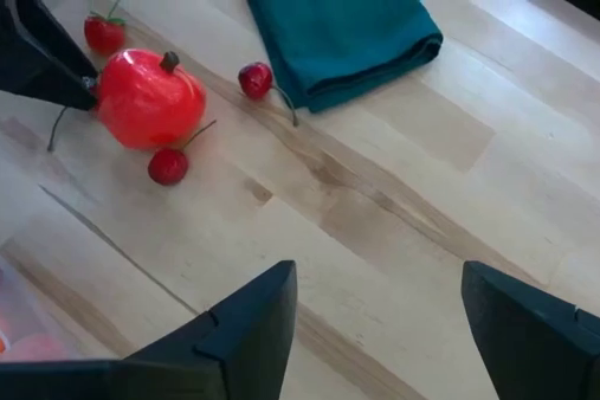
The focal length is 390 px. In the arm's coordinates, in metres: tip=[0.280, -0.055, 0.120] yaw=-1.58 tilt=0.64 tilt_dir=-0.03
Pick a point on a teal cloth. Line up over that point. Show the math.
Teal cloth: at (344, 43)
Spot straight below the gripper: (368, 304)
Offset right in the picture ≈ -0.016 m
Offset up in the picture ≈ 0.180 m
Picture right, in the arm's axes = (cos(yaw), sin(yaw)) = (cos(-1.58), sin(-1.58)) = (-0.009, -1.000)
Picture up, in the arm's axes = (-sin(yaw), cos(yaw)) = (1.000, -0.009)
Move = offset right * picture right + offset up * picture up = -0.016 * (-0.009, -1.000) + 0.180 * (1.000, -0.009) = (0.180, 0.014) m
Goal = tip + move = (0.280, -0.055) + (0.180, 0.014) = (0.460, -0.041) m
Distance to move = sqrt(0.180^2 + 0.014^2) = 0.181 m
Lined up before the move (within 0.02 m)? 0.181 >= 0.02, so no
